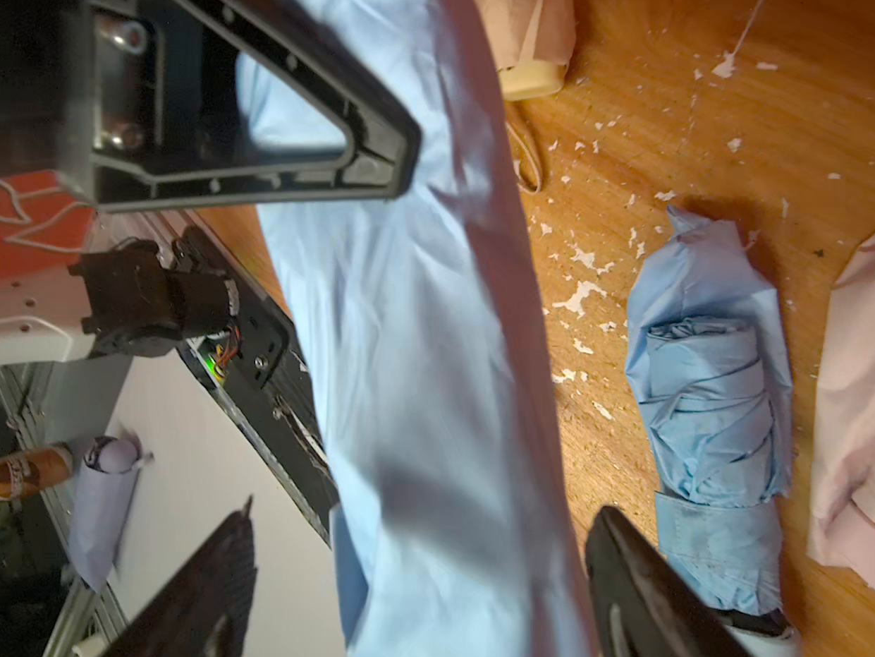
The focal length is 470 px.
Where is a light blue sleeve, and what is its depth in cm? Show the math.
Location: (408, 282)
Endpoints: (302, 344), (539, 298)
Span in the image = √((539 − 302)² + (344 − 298)²) = 241 px
Real span ≈ 6.0 cm
Depth = focal length × real span ÷ span in the image = 470 × 6.0 ÷ 241 = 11.7 cm
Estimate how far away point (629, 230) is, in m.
0.311
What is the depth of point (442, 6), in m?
0.104
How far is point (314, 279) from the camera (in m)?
0.120
